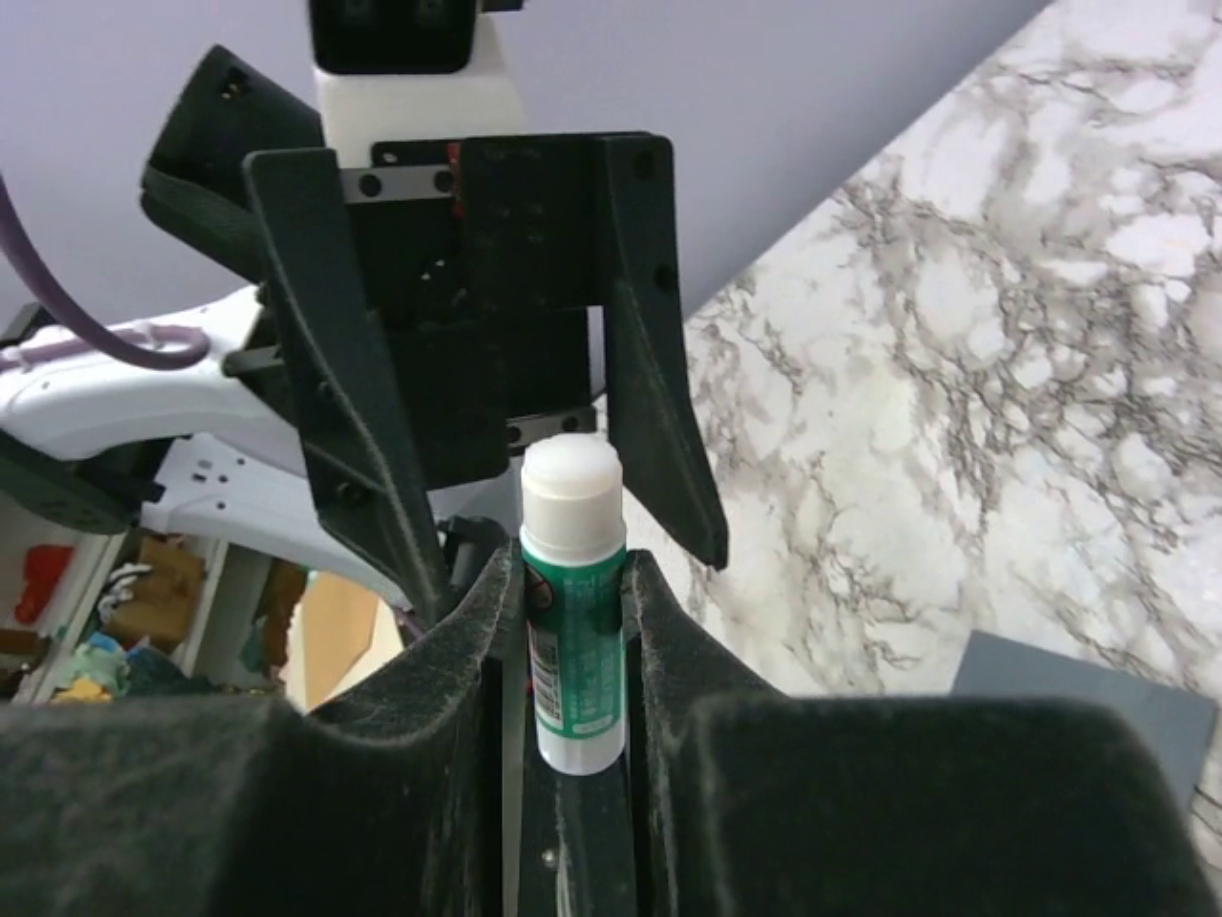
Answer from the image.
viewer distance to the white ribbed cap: 124 millimetres.
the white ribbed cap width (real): 16 millimetres.
